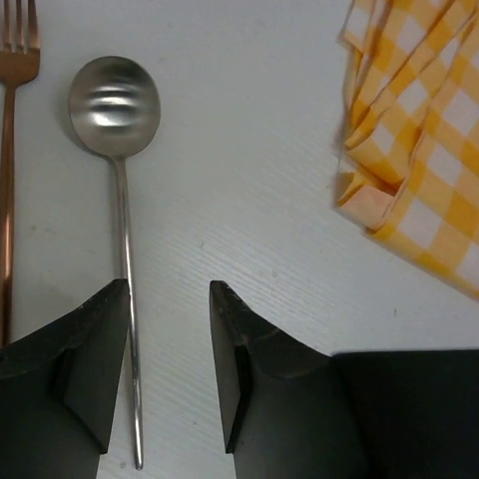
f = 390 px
Input: If I jog the gripper right, will it be heading away from the spoon at (113, 102)?
Output: Yes.
Input: Tell me: right or left, which way does the cloth at (425, 92) have to move to be centred across the width of the photo?
Output: Left.
Input: Along the horizontal axis of the image, is the cloth at (425, 92) left or right of the fork at (11, 50)?
Output: Right.
